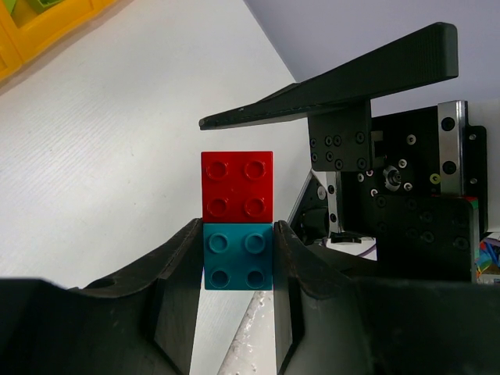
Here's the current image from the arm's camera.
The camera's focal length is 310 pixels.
Q: For the red brick at (238, 187) to reach the teal brick at (238, 256), which vertical direction in the image does it need to move?
A: down
Q: Do you think the red brick at (238, 187) is too wide for the gripper fingers if they open to 0.012 m? Return a boolean.
A: true
